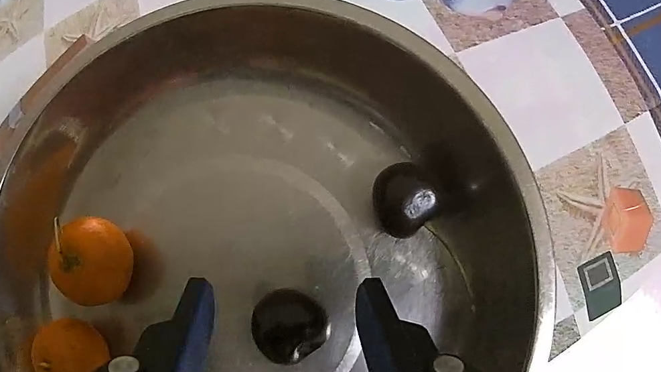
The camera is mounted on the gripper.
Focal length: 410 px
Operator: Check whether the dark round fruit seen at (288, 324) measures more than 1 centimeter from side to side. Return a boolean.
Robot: true
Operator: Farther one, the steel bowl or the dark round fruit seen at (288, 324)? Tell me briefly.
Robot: That's the steel bowl.
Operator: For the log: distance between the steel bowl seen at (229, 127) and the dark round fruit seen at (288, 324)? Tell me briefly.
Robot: My estimate is 8.6 centimeters.
